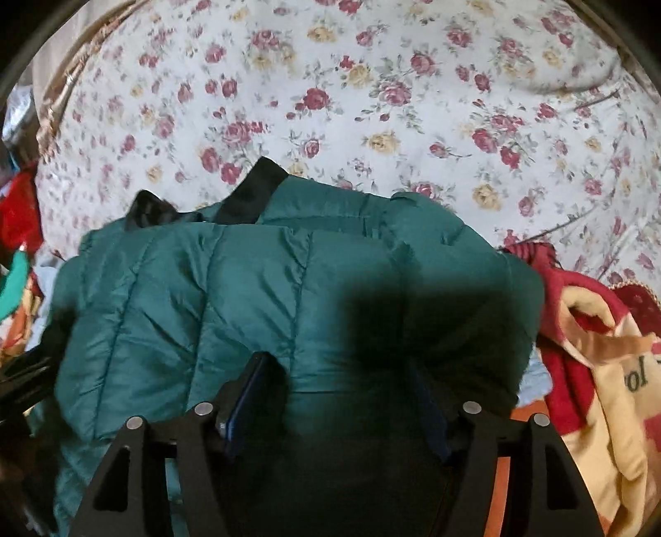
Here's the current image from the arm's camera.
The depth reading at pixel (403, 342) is 0.11 m.
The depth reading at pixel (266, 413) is 0.09 m.
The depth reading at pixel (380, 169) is 0.19 m.
